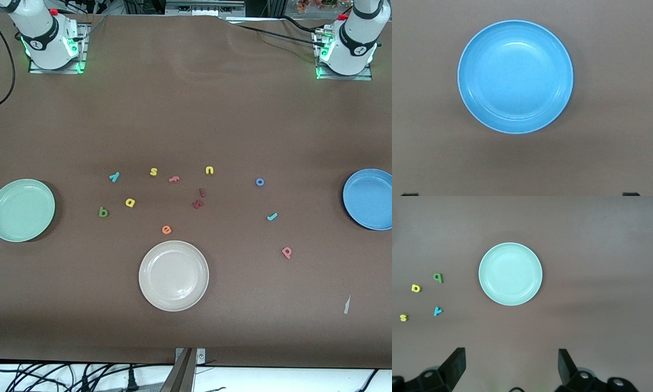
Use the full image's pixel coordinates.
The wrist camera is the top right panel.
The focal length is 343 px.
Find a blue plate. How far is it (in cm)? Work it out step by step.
Pixel: (515, 77)
Edge pixels: (457, 76), (573, 76)
Size in the image = 573 - 457 = 116 px
True size ≈ 20.0 cm
Depth = focal length * true size / size in the image = 343 * 20.0 / 116 = 59.1 cm
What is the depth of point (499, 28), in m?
0.585
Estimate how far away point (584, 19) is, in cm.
59.6
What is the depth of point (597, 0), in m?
0.592
